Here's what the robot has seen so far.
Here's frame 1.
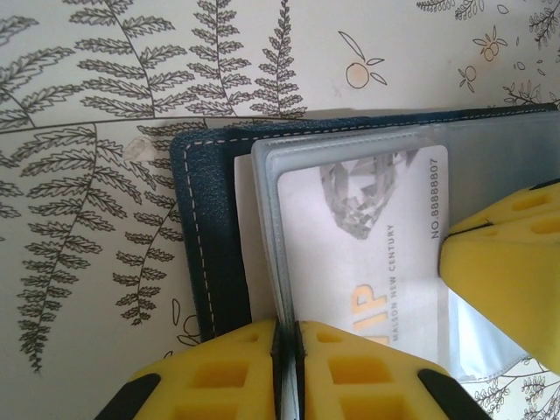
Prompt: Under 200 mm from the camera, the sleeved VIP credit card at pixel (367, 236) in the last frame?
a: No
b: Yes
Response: b: Yes

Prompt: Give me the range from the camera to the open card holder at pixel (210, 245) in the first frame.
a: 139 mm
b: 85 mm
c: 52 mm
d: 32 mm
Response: b: 85 mm

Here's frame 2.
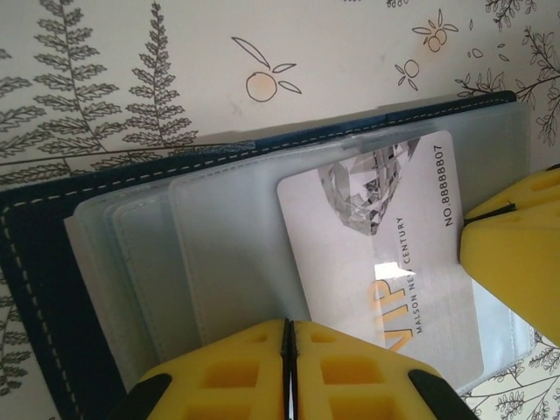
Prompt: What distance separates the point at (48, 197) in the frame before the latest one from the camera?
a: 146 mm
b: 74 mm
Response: b: 74 mm

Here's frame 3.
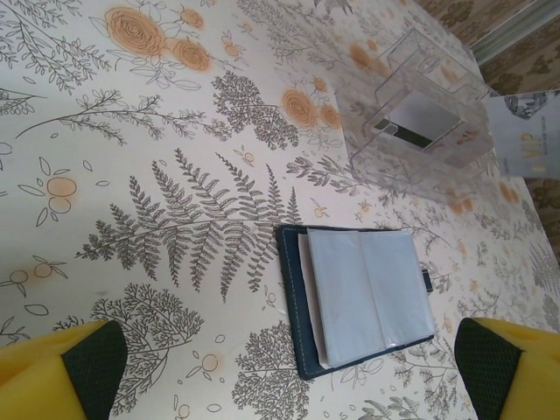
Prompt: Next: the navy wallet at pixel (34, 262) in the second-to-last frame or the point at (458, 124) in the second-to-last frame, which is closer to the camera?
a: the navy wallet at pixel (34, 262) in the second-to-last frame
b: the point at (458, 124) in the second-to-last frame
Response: a: the navy wallet at pixel (34, 262) in the second-to-last frame

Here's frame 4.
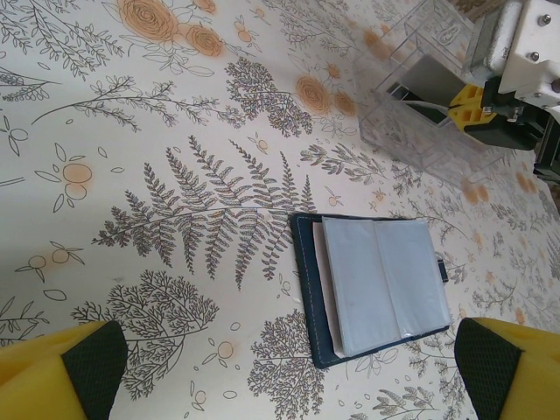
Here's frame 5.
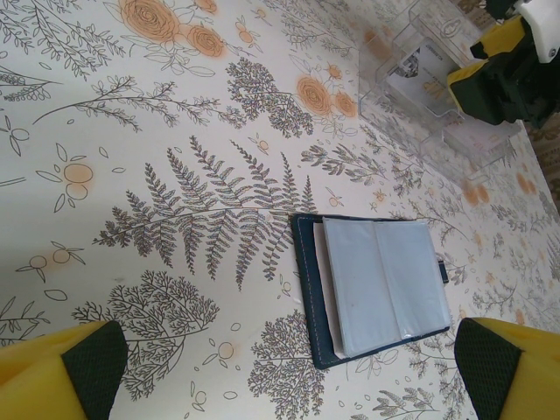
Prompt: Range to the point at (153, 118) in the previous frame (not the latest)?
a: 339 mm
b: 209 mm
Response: b: 209 mm

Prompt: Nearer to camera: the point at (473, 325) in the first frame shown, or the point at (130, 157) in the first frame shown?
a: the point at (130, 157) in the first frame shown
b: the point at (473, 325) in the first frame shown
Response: a: the point at (130, 157) in the first frame shown

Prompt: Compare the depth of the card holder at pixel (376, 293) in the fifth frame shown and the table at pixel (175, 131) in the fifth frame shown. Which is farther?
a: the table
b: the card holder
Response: b: the card holder

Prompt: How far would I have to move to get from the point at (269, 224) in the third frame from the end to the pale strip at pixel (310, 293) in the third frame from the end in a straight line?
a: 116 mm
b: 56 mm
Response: b: 56 mm

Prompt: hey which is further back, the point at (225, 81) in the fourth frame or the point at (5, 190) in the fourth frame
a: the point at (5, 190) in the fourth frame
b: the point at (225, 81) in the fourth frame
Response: b: the point at (225, 81) in the fourth frame

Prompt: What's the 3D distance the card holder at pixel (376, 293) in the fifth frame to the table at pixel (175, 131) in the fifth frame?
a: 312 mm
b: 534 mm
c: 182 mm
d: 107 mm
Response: c: 182 mm

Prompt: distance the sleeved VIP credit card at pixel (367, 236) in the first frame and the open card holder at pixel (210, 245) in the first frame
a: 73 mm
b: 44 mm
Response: b: 44 mm

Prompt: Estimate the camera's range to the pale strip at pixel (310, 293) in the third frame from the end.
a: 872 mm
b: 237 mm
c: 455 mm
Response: b: 237 mm

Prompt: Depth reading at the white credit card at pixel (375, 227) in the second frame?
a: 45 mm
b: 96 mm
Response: b: 96 mm

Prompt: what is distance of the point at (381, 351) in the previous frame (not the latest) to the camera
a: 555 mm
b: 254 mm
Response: b: 254 mm

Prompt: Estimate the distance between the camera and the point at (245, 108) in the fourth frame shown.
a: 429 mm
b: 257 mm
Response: b: 257 mm

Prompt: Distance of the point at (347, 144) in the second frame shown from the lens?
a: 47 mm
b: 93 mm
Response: b: 93 mm

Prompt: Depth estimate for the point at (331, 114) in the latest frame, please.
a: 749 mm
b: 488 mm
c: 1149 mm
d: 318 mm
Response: d: 318 mm

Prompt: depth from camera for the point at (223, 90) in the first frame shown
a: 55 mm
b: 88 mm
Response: b: 88 mm

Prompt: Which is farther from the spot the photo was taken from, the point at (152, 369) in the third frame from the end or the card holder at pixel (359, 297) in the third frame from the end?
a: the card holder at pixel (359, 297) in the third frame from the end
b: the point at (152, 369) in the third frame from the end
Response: a: the card holder at pixel (359, 297) in the third frame from the end

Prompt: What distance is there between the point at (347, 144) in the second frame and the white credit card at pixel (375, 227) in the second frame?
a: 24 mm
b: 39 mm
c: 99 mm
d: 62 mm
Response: a: 24 mm

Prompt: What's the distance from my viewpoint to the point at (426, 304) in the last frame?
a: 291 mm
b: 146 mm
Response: a: 291 mm

